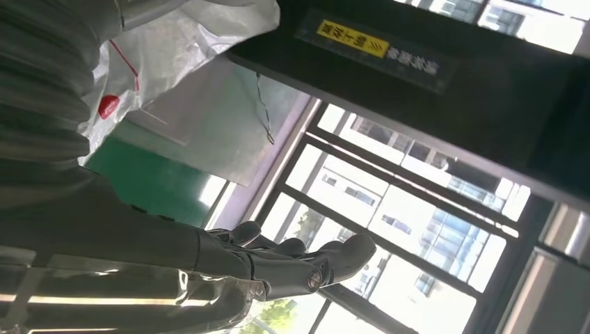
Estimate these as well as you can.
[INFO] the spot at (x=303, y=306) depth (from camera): 224.3 cm
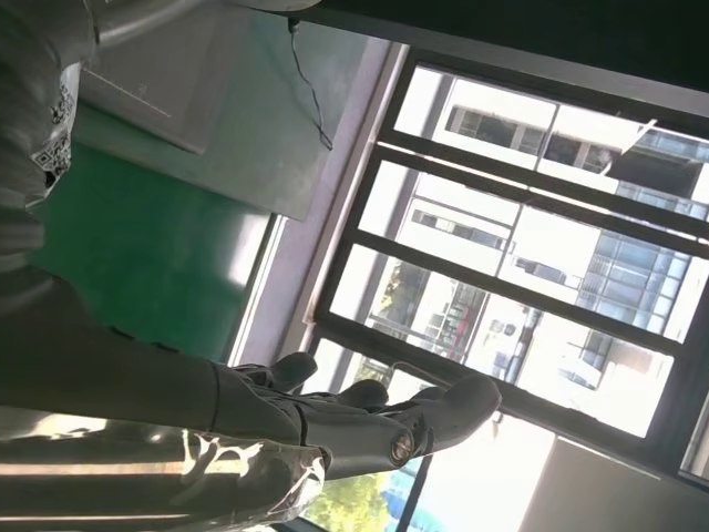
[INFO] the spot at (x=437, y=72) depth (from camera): 261.0 cm
